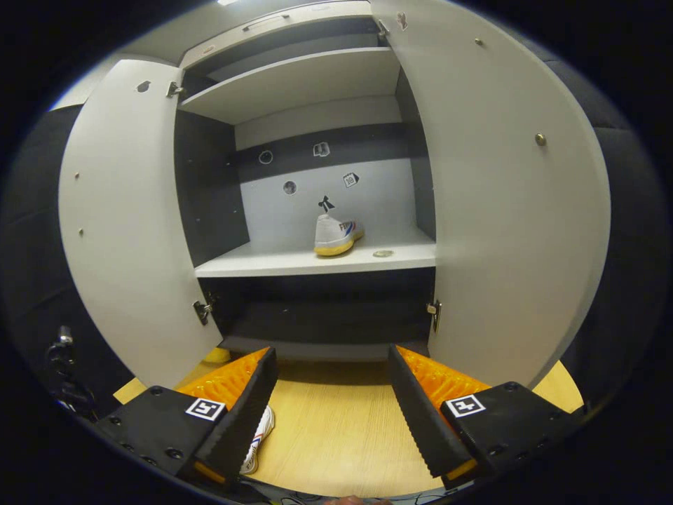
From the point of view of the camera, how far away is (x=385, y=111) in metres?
0.47

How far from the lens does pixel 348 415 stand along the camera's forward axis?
0.32m

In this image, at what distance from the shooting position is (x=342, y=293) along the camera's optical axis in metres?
0.64

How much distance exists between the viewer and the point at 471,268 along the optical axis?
8.36 inches

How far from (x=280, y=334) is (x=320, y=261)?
234mm

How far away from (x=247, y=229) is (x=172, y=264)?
0.32 m

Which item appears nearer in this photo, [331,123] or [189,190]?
[189,190]

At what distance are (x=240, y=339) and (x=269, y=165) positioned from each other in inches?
20.57

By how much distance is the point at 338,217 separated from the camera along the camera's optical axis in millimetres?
585

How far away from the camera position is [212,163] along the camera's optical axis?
45.7 centimetres

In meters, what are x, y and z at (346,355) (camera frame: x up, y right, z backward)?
(-0.219, 0.020, -0.374)

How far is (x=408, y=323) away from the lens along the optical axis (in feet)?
1.47

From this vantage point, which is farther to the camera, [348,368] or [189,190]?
[348,368]

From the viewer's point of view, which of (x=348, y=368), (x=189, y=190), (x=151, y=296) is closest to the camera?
(x=151, y=296)

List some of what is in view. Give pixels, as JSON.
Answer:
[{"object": "shoe cabinet", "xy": [329, 77]}]

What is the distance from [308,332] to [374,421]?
265 mm

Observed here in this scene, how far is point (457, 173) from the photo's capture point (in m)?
0.21

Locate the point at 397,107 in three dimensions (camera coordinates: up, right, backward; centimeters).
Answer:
(44.0, 16.5, -46.0)
